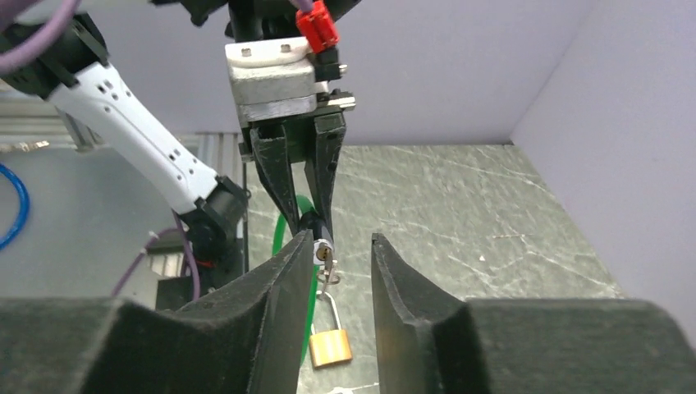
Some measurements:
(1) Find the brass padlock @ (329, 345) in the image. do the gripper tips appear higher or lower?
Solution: higher
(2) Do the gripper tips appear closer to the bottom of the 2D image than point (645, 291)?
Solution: no
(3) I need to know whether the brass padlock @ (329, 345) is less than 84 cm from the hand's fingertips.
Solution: yes
